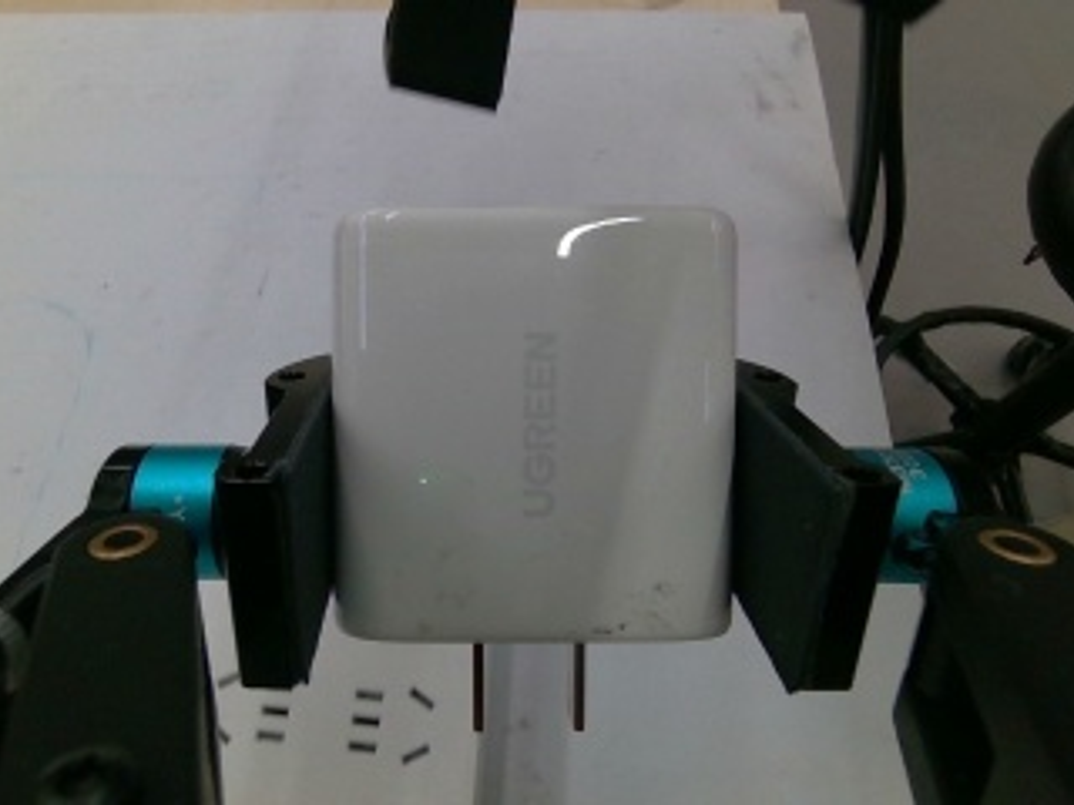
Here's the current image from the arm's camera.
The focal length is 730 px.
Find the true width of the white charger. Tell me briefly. Maybe 41 mm.
